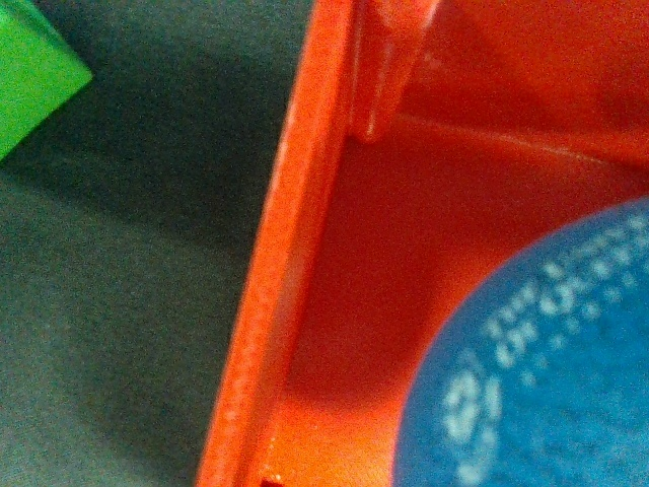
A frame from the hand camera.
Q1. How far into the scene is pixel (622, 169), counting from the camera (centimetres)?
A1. 13.8 centimetres

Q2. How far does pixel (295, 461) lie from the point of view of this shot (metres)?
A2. 0.139 metres

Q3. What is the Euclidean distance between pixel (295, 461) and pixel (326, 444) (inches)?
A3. 0.3 inches

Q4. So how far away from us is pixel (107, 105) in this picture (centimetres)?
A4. 14.2 centimetres

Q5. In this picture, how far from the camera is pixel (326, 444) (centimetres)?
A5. 13.9 centimetres

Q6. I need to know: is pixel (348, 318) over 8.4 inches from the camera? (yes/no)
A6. No

